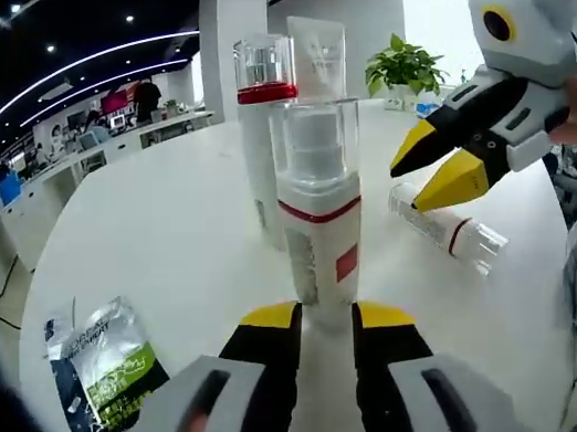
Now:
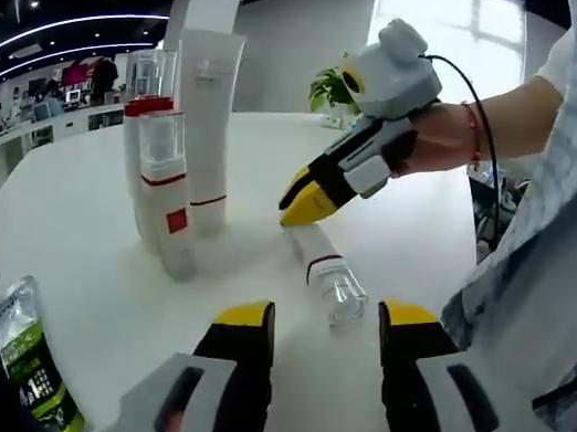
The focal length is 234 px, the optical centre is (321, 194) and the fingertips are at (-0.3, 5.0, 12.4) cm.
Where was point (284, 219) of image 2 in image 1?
[421, 200]
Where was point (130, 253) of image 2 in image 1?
[252, 248]
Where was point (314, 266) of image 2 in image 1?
[460, 230]
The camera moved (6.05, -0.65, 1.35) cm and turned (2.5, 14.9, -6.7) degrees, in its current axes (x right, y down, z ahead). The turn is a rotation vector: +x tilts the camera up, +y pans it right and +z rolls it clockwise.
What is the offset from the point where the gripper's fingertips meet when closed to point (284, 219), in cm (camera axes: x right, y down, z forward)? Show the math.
Match in image 1: (421, 200)
Lens distortion: too large to triangulate
Estimated depth: about 19.0 cm
Right of the camera = (x - centre x) * depth / focal length = (284 - 321) * 19.0 / 234 = -3.0 cm
Down from the camera = (y - centre y) * depth / focal length = (219 - 194) * 19.0 / 234 = 2.0 cm
Offset = (right, down, depth) - fingertips = (-3.0, 2.0, 19.0) - (-0.3, 5.0, 12.4) = (-2.7, -3.0, 6.6) cm
Between the fingers? no
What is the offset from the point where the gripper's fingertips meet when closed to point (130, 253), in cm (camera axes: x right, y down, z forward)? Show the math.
Match in image 1: (252, 248)
Lens distortion: too large to triangulate
Estimated depth: about 15.4 cm
Right of the camera: about -17.2 cm
Down from the camera: about 5.3 cm
Offset = (right, down, depth) - fingertips = (-17.2, 5.3, 15.4) - (-0.3, 5.0, 12.4) = (-16.9, 0.3, 3.0) cm
Between the fingers? no
